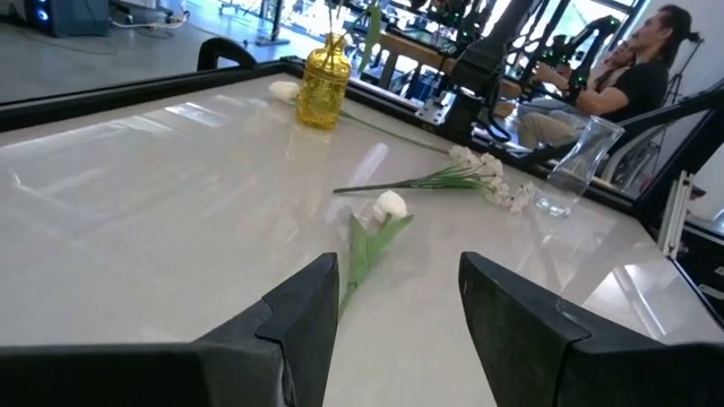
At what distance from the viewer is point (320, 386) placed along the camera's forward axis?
3.35 inches

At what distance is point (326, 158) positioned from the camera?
461mm

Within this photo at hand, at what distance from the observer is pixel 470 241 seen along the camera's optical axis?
15.84 inches

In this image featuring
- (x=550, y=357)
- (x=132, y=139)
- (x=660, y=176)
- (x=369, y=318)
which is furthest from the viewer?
(x=660, y=176)

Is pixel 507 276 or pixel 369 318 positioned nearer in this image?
pixel 507 276

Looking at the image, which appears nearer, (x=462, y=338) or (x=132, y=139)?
(x=462, y=338)

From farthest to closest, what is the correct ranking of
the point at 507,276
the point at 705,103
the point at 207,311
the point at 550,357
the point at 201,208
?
the point at 705,103 > the point at 201,208 > the point at 207,311 > the point at 507,276 > the point at 550,357

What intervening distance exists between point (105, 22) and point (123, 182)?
3477 mm

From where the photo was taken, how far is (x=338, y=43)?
1.627ft

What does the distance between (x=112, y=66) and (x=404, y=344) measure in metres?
2.991

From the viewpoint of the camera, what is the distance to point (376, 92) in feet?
2.461

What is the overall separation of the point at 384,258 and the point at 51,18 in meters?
3.433

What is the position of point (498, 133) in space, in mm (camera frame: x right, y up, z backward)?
(259, 143, -714)

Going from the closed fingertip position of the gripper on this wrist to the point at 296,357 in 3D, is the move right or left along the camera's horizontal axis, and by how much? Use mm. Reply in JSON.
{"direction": "left", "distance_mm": 23}

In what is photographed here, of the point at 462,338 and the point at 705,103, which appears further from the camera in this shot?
the point at 705,103

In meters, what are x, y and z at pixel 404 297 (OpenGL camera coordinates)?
(0.031, -0.073, -0.296)

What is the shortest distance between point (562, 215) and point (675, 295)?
16.3cm

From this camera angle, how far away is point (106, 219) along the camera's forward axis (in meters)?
0.265

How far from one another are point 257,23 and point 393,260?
492.5 cm

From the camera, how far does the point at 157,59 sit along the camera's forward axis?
2804mm

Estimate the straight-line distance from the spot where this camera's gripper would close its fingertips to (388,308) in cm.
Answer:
18.3

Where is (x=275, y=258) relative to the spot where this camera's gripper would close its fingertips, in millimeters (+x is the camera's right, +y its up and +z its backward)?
(-81, -21, -178)

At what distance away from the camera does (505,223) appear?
0.467 meters

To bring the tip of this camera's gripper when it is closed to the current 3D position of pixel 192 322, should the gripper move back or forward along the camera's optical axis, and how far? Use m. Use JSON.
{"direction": "forward", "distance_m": 0.110}

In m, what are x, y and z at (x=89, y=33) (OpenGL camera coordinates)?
(-2.128, 1.341, -2.795)

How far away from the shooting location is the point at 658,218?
24.42 inches

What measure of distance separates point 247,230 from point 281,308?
9.74 inches
